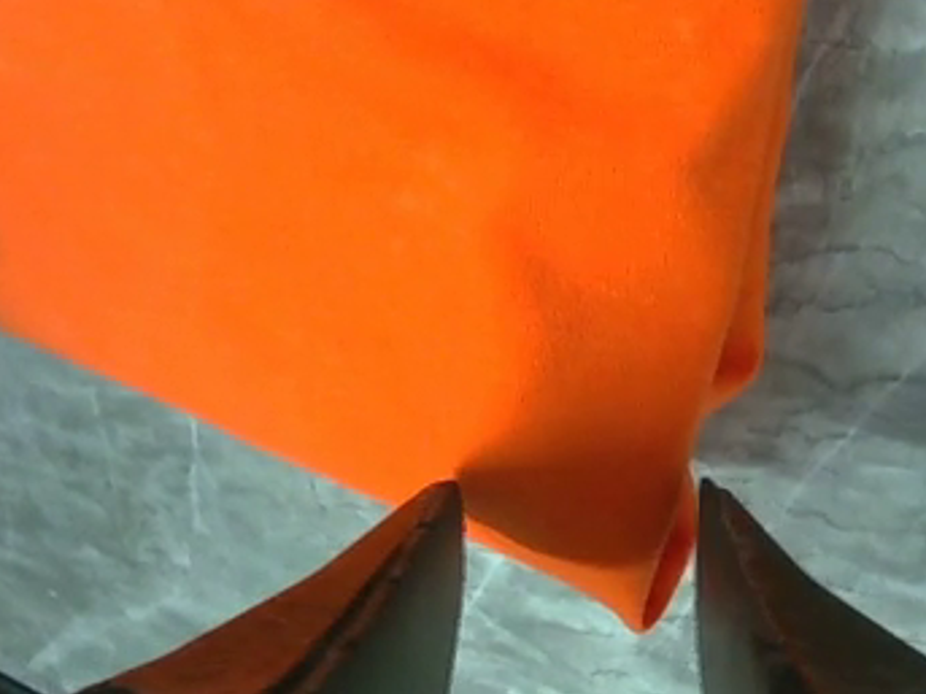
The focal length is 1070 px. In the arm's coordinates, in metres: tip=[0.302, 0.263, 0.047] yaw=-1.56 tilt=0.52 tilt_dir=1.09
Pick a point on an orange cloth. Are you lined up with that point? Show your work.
Orange cloth: pixel (325, 82)
Going straight down, the gripper lands at: (581, 499)
Gap right in the picture ≈ -0.040 m
Gap up in the picture ≈ 0.051 m
Picture right, in the arm's axes = (cos(yaw), sin(yaw)) = (cos(-1.56), sin(-1.56)) = (0.011, -1.000)
Picture up, in the arm's axes = (-sin(yaw), cos(yaw)) = (1.000, 0.011)
Move = gap right × picture right + gap up × picture up = -0.040 × (0.011, -1.000) + 0.051 × (1.000, 0.011) = (0.051, 0.041) m
Target = tip + move = (0.302, 0.263) + (0.051, 0.041) = (0.353, 0.304) m
Length of the move = √(0.051² + 0.041²) = 0.065 m
Lined up (within 0.02 m)? 0.065 ≥ 0.02, so no
